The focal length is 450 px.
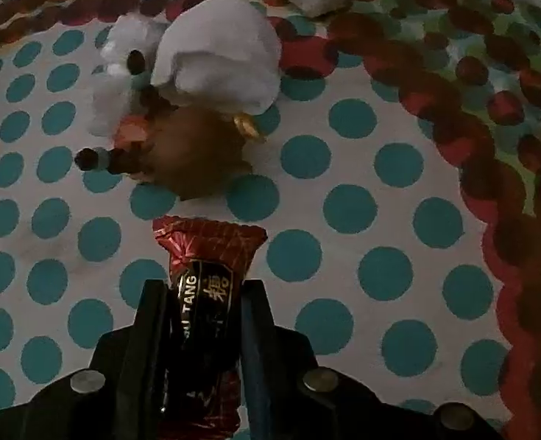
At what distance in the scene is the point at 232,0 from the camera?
0.675 feet

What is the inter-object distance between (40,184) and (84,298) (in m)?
0.075

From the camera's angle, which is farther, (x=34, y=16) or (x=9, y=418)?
(x=34, y=16)

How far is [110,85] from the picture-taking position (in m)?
0.213

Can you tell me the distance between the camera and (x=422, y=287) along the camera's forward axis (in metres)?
0.189

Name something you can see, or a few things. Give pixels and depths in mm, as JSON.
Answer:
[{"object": "dotted cloth", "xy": [389, 268], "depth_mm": 194}, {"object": "red candy", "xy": [208, 305], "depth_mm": 110}]

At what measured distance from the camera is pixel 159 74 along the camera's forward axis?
202 mm

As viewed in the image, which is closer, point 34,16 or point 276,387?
point 276,387

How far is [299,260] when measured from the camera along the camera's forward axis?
0.200 meters

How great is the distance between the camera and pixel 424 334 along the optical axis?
181 mm

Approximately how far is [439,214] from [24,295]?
20.6 cm

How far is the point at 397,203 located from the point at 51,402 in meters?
0.170

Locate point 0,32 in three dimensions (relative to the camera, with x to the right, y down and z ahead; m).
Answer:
(-0.211, -0.147, 0.290)

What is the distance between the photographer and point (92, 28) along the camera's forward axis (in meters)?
0.275

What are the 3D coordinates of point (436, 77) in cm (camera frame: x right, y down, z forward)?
(9.3, -7.5, 22.8)

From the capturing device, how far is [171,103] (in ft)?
0.674

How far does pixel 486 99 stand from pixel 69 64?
0.256 meters
